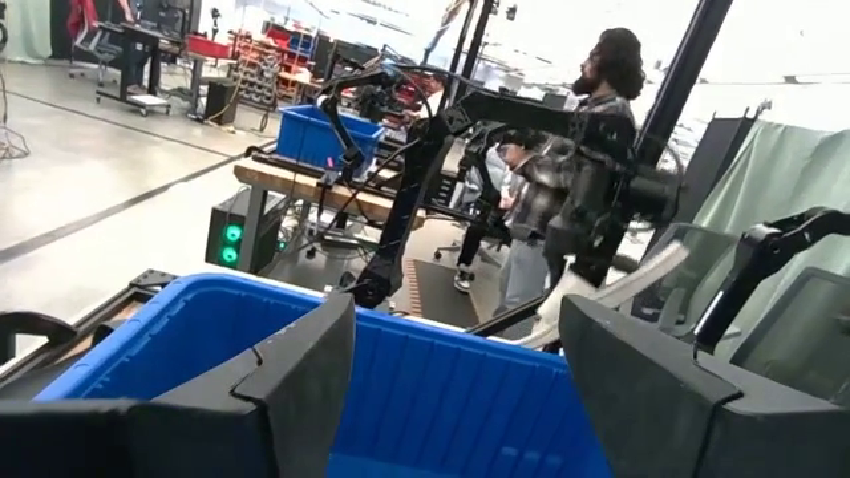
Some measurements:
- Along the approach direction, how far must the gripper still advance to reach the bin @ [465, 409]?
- 32 centimetres
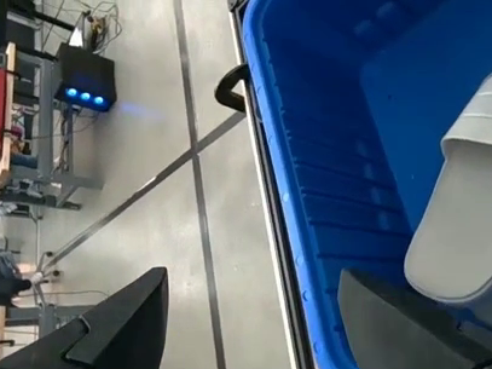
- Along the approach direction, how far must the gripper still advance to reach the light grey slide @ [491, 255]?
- 20 centimetres
